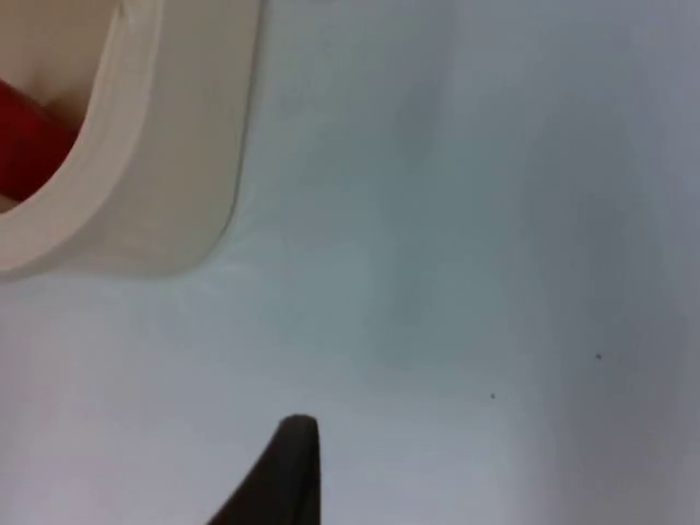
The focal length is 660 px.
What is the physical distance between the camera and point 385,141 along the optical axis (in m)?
0.386

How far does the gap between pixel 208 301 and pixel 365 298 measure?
9.5cm

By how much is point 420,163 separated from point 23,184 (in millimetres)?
224

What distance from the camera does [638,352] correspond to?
13.38 inches

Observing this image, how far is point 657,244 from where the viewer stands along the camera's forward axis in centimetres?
34.6

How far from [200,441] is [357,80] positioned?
0.229 m

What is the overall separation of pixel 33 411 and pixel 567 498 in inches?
12.21

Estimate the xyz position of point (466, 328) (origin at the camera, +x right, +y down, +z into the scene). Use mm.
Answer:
(64, 25, 360)

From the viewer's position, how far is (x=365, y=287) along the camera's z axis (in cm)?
37.5

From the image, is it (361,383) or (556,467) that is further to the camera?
(361,383)

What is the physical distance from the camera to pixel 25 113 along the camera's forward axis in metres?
0.377

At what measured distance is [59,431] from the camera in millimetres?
403

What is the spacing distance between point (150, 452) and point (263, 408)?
72mm

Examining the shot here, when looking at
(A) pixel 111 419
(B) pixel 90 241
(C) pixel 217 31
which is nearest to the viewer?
(B) pixel 90 241

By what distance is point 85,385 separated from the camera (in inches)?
15.87

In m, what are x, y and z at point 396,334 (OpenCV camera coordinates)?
(0.026, 0.029, 0.367)

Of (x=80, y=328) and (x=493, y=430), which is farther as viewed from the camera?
(x=80, y=328)

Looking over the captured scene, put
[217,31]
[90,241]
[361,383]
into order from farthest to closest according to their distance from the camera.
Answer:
[361,383]
[217,31]
[90,241]

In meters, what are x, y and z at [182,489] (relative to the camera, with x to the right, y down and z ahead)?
(-0.094, 0.118, 0.381)

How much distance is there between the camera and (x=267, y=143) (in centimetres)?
40.1

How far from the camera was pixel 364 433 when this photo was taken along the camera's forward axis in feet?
1.191

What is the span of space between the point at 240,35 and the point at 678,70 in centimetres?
23.6

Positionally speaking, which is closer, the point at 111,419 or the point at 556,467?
the point at 556,467
